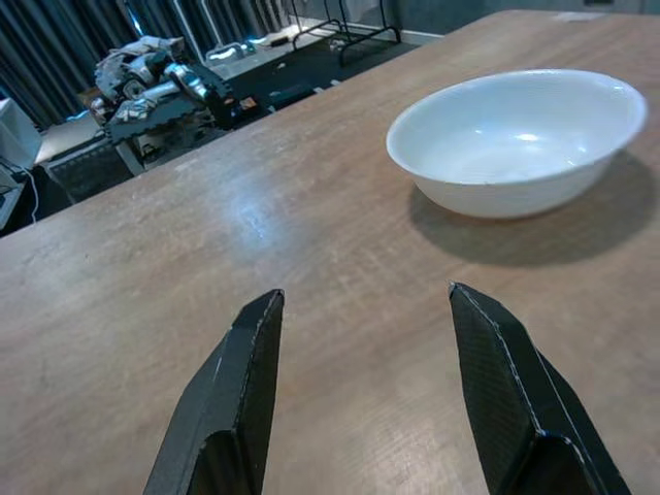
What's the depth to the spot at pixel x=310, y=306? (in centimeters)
approximately 25 cm
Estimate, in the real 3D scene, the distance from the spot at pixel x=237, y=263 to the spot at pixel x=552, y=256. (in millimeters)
approximately 205 mm
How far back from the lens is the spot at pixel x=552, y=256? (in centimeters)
approximately 23 cm
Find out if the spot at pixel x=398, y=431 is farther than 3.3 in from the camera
yes
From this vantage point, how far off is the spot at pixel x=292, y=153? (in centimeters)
approximately 43 cm
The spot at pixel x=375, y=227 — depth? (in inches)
approximately 11 in
